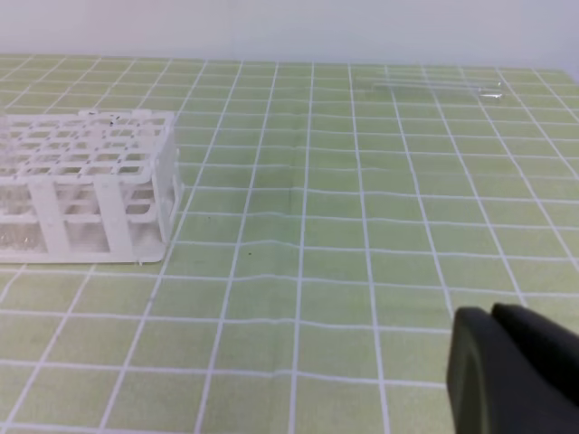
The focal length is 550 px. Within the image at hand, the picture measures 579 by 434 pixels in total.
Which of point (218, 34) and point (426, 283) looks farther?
point (218, 34)

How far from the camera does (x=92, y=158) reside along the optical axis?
357mm

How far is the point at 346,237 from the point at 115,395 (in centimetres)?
19.3

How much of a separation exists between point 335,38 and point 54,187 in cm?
48.7

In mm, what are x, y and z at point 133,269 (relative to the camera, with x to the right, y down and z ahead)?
(-97, 25, 366)

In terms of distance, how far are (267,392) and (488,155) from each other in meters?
0.333

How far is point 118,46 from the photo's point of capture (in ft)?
2.449

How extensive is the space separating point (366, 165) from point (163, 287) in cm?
22.6

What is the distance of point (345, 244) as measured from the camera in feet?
1.282

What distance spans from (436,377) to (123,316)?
0.181 m

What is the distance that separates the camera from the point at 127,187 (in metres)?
0.340

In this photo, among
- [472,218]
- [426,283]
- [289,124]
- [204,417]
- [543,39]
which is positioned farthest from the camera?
[543,39]

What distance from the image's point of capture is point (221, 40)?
728 millimetres

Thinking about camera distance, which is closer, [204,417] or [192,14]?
[204,417]

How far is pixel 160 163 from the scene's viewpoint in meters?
0.359

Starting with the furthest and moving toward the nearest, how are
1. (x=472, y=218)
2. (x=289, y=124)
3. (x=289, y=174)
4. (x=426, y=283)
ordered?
1. (x=289, y=124)
2. (x=289, y=174)
3. (x=472, y=218)
4. (x=426, y=283)

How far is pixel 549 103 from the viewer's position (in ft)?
1.985

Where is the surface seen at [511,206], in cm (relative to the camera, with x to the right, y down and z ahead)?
(18.1, -2.0, 43.2)

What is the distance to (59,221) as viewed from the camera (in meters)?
0.349

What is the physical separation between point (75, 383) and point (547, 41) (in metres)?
0.672

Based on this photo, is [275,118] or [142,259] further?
[275,118]

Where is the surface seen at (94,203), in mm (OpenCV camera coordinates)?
(-117, -18, 349)

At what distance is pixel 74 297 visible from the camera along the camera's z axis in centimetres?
34.3
